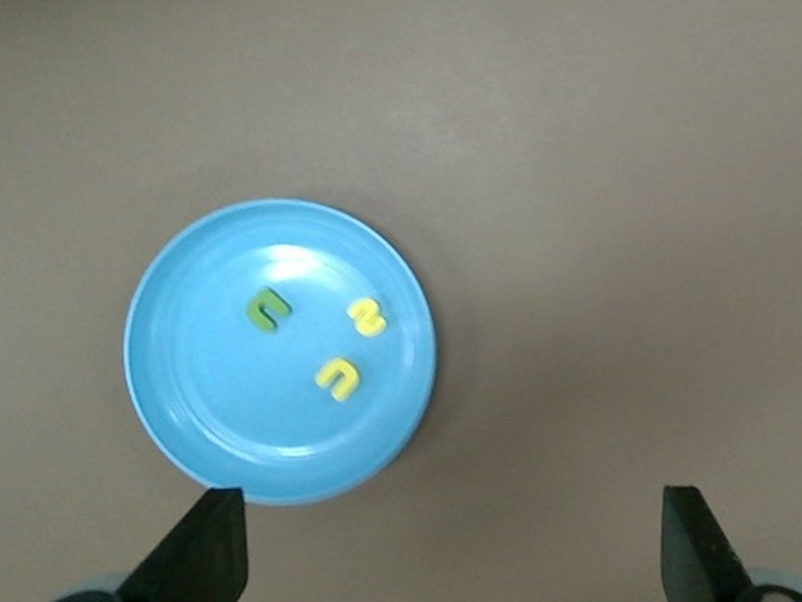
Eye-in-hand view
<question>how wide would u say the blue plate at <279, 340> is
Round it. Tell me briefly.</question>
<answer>8 in wide.</answer>
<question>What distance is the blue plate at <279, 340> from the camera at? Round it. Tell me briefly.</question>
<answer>18 in.</answer>
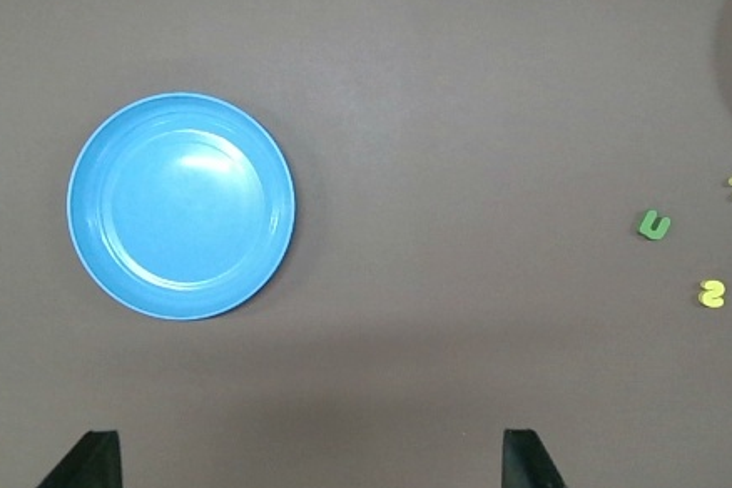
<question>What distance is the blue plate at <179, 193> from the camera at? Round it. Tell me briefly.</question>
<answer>23 in.</answer>
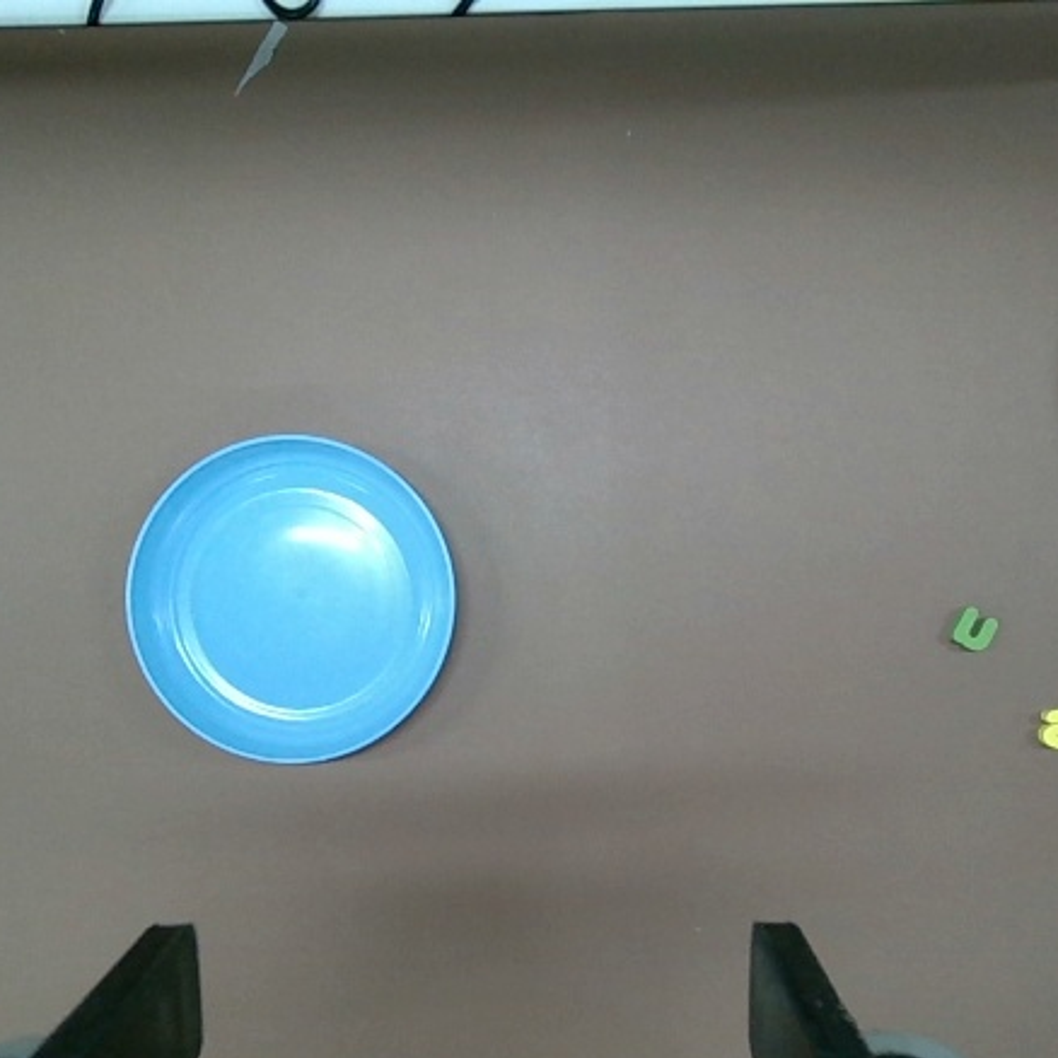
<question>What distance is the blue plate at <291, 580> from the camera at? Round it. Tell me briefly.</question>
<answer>23 in.</answer>
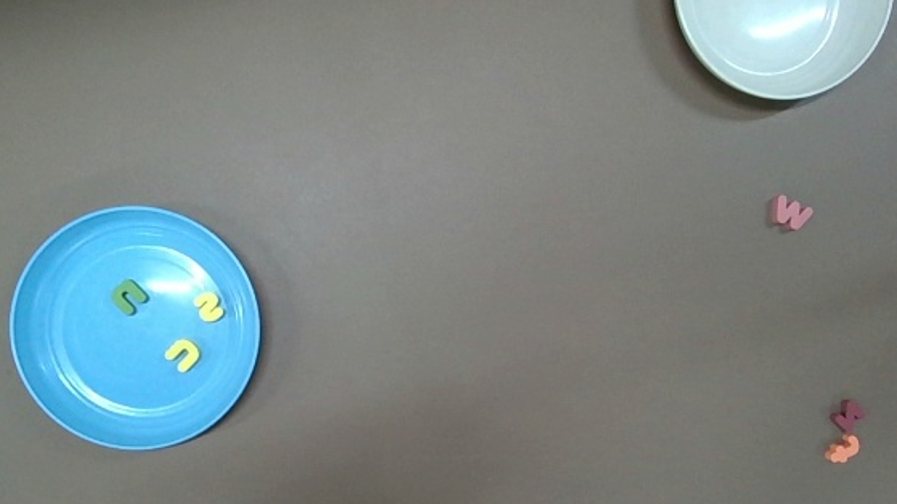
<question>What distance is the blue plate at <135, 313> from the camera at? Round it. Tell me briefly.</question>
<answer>20 in.</answer>
